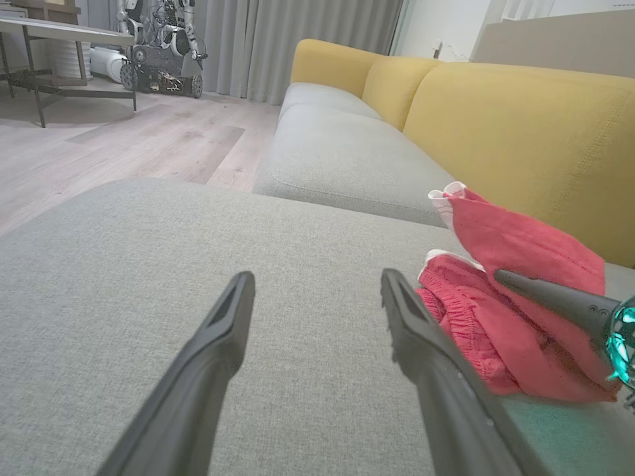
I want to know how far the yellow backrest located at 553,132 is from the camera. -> 68.7 cm
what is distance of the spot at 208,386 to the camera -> 6.8 cm
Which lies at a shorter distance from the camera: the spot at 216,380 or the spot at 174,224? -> the spot at 216,380
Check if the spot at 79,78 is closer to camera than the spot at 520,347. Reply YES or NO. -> NO
